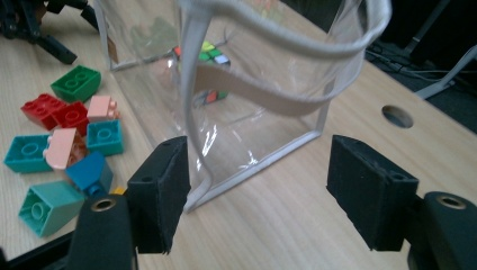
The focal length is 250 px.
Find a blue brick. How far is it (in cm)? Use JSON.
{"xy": [24, 160], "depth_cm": 22.4}
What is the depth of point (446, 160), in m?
0.333
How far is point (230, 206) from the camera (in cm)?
24.8
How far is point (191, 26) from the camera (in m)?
0.097
